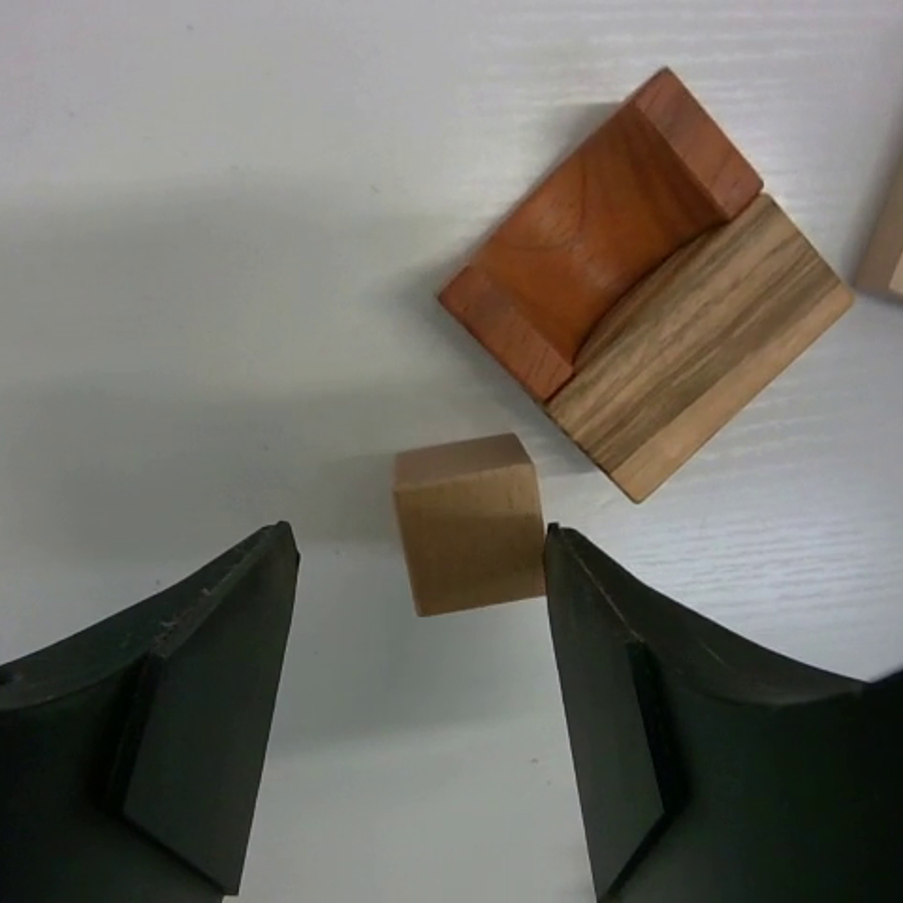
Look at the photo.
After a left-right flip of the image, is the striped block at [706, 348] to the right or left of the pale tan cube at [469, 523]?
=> left
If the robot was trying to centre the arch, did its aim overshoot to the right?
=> no
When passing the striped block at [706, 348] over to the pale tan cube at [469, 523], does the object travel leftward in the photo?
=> yes
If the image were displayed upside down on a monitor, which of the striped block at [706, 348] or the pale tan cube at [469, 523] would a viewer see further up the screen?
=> the pale tan cube
